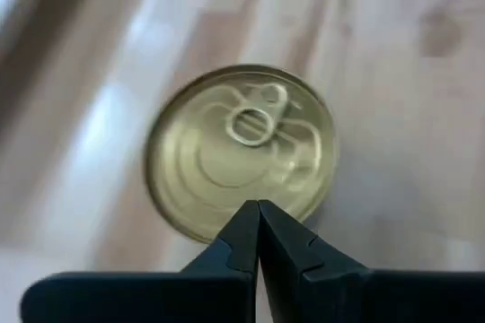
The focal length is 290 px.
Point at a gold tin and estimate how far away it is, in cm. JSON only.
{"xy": [242, 143], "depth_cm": 12.3}
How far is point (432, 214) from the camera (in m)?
0.12
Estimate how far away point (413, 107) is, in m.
0.14
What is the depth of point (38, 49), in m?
0.23
